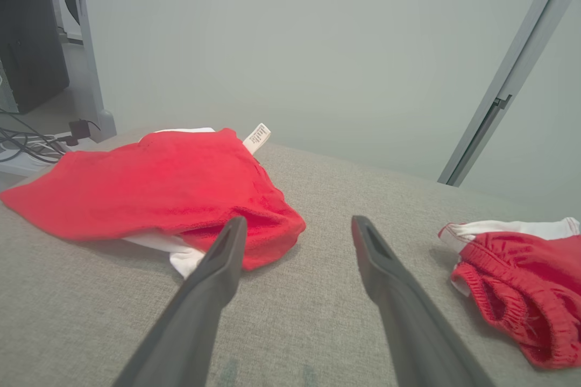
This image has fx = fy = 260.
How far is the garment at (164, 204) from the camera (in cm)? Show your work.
True span: about 21.5 cm
Edges: (27, 221), (281, 191)
Span in pixels = sqrt((281 - 27)^2 + (221 - 191)^2) = 256 px
Depth = focal length * true span / span in pixels = 260 * 21.5 / 256 = 21.8 cm
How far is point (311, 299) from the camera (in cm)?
19.6
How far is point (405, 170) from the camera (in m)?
0.719
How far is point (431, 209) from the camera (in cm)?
33.7
